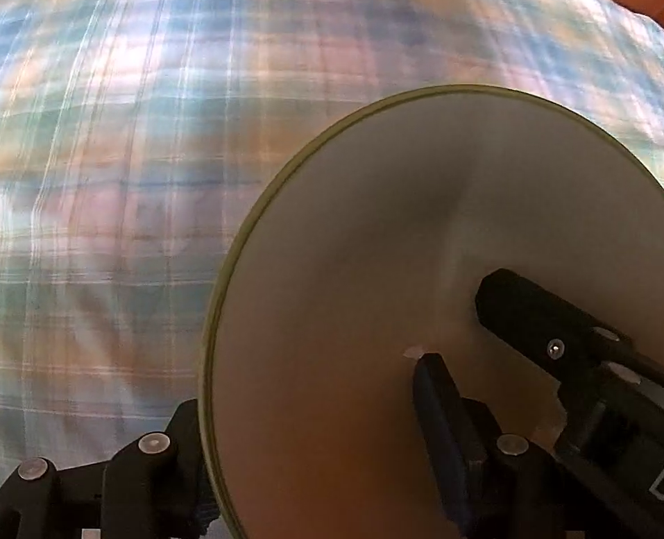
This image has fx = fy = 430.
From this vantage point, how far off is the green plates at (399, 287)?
Maybe 117 millimeters.
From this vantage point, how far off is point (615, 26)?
Maybe 426 millimeters.
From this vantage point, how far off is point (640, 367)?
Maybe 69 millimeters.
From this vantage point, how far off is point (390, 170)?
Maybe 100 millimeters.
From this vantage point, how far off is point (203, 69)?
Maybe 262 millimeters.
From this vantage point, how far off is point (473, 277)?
Maybe 124 millimeters.
